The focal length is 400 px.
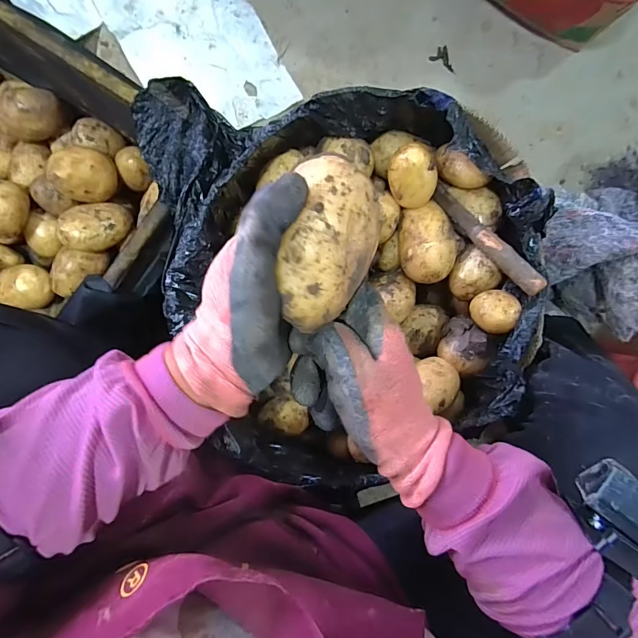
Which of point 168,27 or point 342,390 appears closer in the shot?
point 342,390

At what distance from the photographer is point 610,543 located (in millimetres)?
239

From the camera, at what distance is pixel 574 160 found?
31.05 inches

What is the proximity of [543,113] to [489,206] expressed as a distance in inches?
17.18

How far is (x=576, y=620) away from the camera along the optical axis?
23.4 centimetres

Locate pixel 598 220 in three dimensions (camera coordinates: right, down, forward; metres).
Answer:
(0.348, -0.122, 0.494)

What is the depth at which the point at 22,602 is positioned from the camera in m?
0.245

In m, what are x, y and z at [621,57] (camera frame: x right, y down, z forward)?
(0.609, -0.525, 0.796)

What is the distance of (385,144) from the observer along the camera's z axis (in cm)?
51.0

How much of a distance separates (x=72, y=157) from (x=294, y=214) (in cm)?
46.5

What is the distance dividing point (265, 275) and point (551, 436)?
0.306m

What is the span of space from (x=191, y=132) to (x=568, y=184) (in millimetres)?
716

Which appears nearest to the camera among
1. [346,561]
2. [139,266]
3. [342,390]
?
[342,390]

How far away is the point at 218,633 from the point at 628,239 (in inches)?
22.31

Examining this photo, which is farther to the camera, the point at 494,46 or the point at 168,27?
the point at 494,46

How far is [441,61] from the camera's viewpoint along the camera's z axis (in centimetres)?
75.3

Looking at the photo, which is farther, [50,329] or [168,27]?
[168,27]

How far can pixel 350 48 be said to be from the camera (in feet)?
2.398

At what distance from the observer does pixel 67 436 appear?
0.702 ft

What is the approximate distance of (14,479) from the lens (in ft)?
0.666

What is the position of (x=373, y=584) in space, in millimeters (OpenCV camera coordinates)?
(49, 240, 359)

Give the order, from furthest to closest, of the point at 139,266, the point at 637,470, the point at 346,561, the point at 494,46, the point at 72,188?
1. the point at 494,46
2. the point at 72,188
3. the point at 139,266
4. the point at 346,561
5. the point at 637,470

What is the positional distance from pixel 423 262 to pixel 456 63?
1.644 ft
